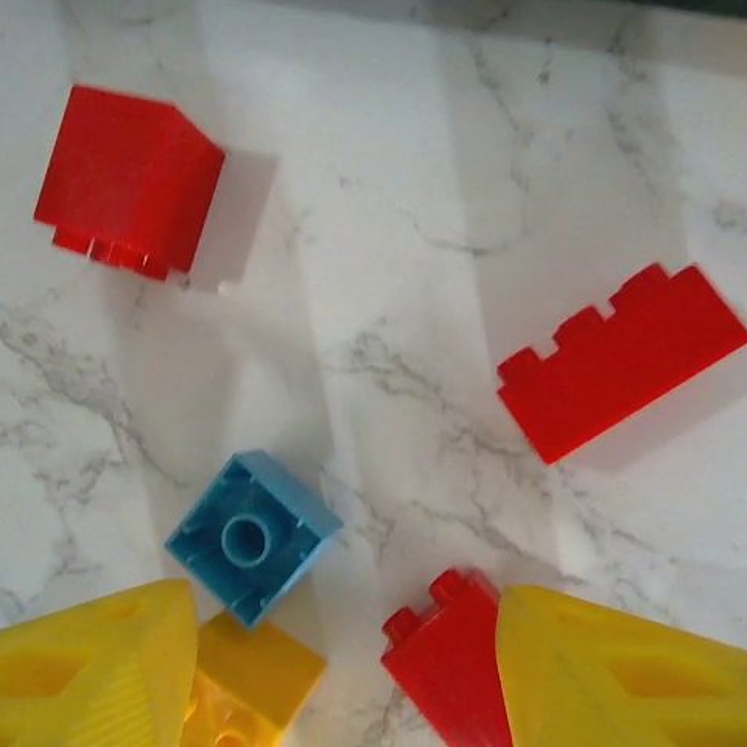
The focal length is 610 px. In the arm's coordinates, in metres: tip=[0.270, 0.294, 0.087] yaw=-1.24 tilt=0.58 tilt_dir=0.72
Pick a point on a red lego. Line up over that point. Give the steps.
Red lego: pixel (445, 657)
Going straight down, the gripper lands at: (416, 541)
Offset right in the image ≈ 0.008 m
Offset up in the image ≈ -0.025 m
Image right, in the arm's axes = (cos(yaw), sin(yaw)) = (cos(-1.24), sin(-1.24)) = (0.325, -0.946)
Image up, in the arm's axes = (-sin(yaw), cos(yaw)) = (0.946, 0.325)
Move = offset right * image right + offset up * image up = 0.008 * (0.325, -0.946) + (-0.025) * (0.946, 0.325) = (-0.021, -0.016) m
Goal = tip + move = (0.270, 0.294) + (-0.021, -0.016) = (0.249, 0.278) m
Distance to move = sqrt((-0.021)^2 + (-0.016)^2) = 0.026 m
Lined up before moving (within 0.02 m)? 0.026 >= 0.02, so no
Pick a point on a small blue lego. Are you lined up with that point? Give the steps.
Small blue lego: pixel (254, 537)
Going straight down, the gripper lands at: (416, 541)
Offset right in the image ≈ -0.040 m
Offset up in the image ≈ 0.002 m
Image right, in the arm's axes = (cos(yaw), sin(yaw)) = (cos(-1.24), sin(-1.24)) = (0.325, -0.946)
Image up, in the arm's axes = (-sin(yaw), cos(yaw)) = (0.946, 0.325)
Move = offset right * image right + offset up * image up = -0.040 * (0.325, -0.946) + 0.002 * (0.946, 0.325) = (-0.011, 0.038) m
Goal = tip + move = (0.270, 0.294) + (-0.011, 0.038) = (0.259, 0.332) m
Distance to move = sqrt((-0.011)^2 + 0.038^2) = 0.040 m
Lined up (within 0.02 m)? 0.040 >= 0.02, so no
